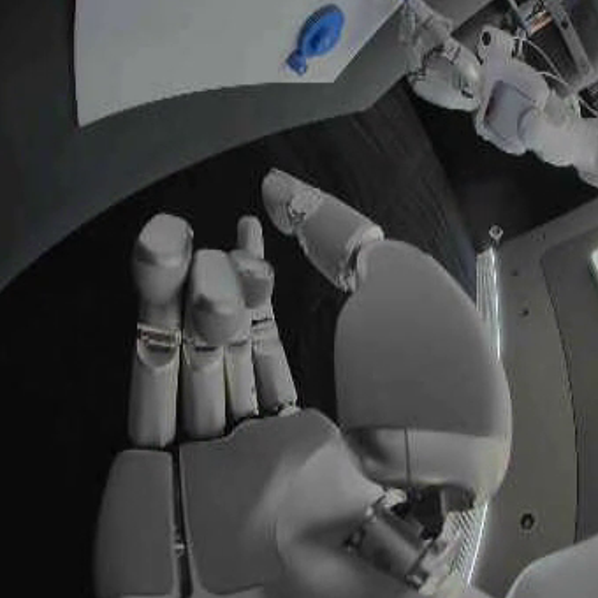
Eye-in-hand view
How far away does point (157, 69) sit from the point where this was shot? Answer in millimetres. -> Roughly 123 mm.
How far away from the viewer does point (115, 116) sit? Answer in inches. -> Depth: 5.2 in.
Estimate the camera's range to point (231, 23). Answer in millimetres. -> It's roughly 131 mm from the lens.
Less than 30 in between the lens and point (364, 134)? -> Nope.
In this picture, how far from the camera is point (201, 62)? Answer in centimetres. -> Around 14.8 cm.
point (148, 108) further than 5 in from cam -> Yep.
